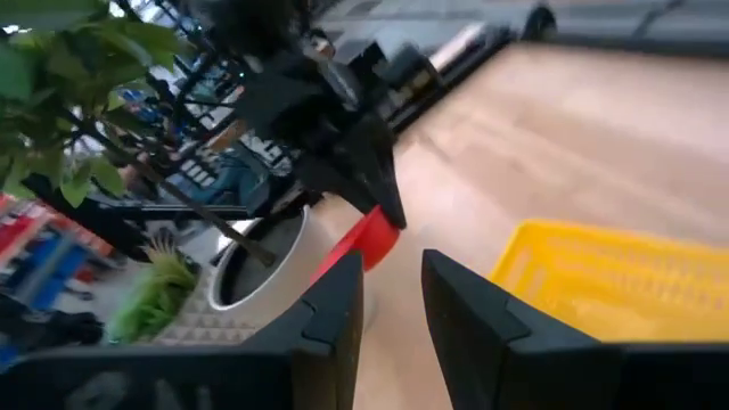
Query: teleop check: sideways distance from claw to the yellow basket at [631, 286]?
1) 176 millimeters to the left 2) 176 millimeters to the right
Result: 2
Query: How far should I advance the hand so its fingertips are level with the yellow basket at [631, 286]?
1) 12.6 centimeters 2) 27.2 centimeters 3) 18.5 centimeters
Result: 1
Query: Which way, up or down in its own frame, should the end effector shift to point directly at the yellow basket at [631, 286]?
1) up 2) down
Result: 2
